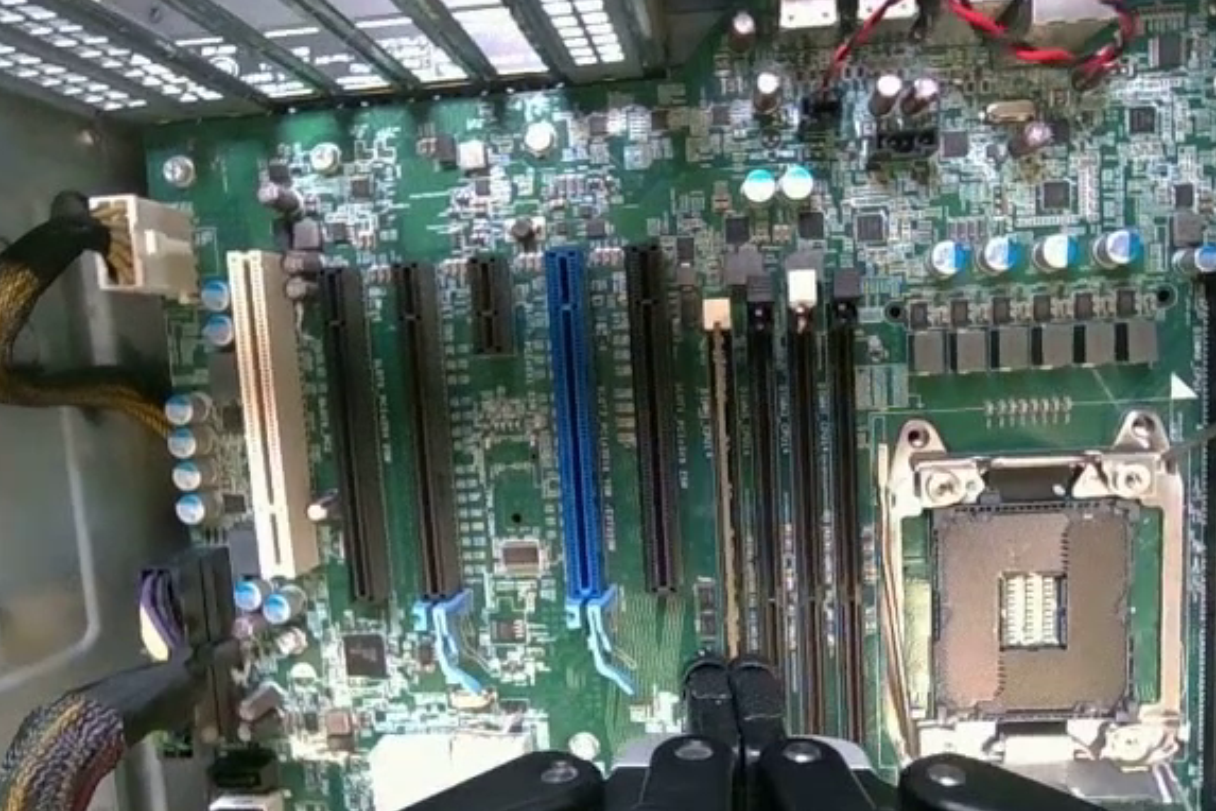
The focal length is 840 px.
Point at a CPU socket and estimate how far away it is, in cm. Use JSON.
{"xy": [1032, 608], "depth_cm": 21.8}
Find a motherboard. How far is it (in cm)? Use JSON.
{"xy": [514, 504], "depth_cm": 22.9}
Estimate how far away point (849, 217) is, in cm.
21.3
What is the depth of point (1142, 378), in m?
0.210
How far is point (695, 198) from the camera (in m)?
0.216
